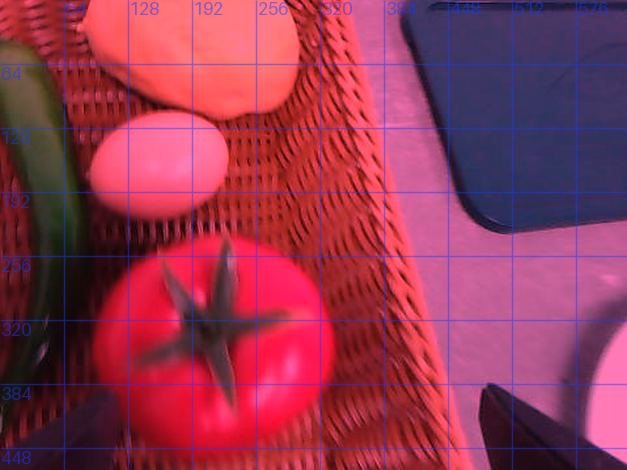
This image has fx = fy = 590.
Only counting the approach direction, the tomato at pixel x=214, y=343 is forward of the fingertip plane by 6.6 centimetres.
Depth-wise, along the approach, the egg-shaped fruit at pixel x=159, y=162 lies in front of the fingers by 14.2 centimetres.
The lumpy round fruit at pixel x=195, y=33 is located 18.7 centimetres from the end effector's fingertips.
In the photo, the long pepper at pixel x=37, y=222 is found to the left of the gripper.
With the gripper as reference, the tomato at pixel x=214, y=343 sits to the left.
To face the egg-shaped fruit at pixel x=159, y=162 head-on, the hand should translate 6.1 centimetres left and 2.2 centimetres up.
